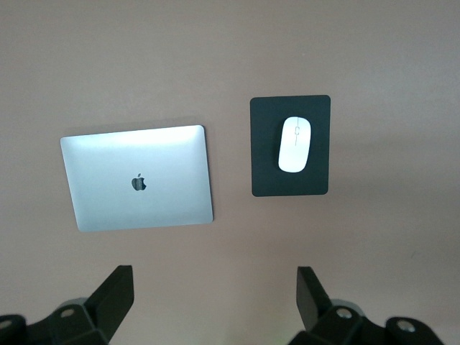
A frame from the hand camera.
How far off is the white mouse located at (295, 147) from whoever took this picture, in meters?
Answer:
0.560m
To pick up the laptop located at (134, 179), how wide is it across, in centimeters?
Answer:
21.2cm
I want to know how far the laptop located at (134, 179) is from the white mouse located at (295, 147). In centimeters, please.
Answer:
34.4cm
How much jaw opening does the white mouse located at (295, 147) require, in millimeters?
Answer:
60mm
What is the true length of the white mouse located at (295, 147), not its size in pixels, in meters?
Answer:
0.110m
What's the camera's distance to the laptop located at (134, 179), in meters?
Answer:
0.598m
